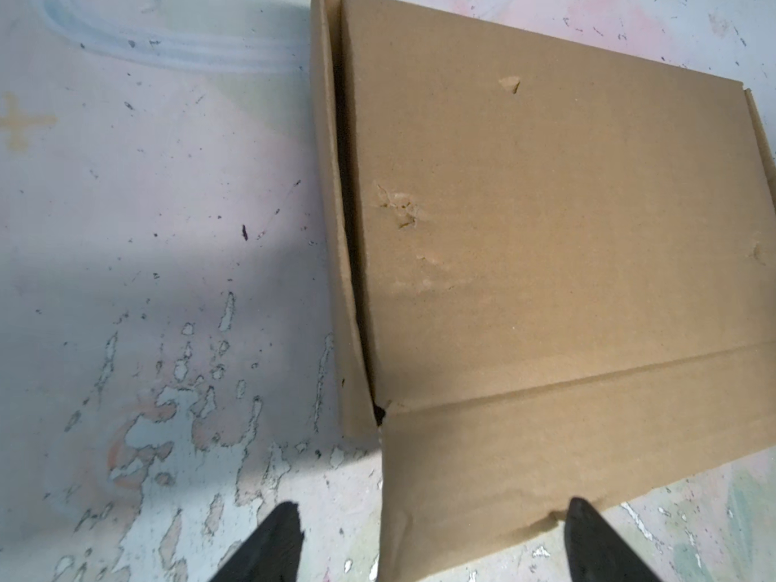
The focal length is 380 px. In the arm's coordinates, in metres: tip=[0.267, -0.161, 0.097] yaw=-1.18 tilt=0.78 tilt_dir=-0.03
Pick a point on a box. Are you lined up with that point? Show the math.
Box: pixel (573, 300)
Going straight down, the gripper lands at: (388, 473)
Error right in the image ≈ 0.080 m
Error up in the image ≈ 0.061 m
Image right, in the arm's axes = (cos(yaw), sin(yaw)) = (cos(-1.18), sin(-1.18)) = (0.381, -0.925)
Image up, in the arm's axes = (-sin(yaw), cos(yaw)) = (0.925, 0.381)
Move = error right * image right + error up * image up = 0.080 * (0.381, -0.925) + 0.061 * (0.925, 0.381) = (0.087, -0.051) m
Target = tip + move = (0.267, -0.161) + (0.087, -0.051) = (0.354, -0.212) m
Distance to move = sqrt(0.087^2 + (-0.051)^2) = 0.101 m
Lined up (within 0.02 m)? 0.101 >= 0.02, so no
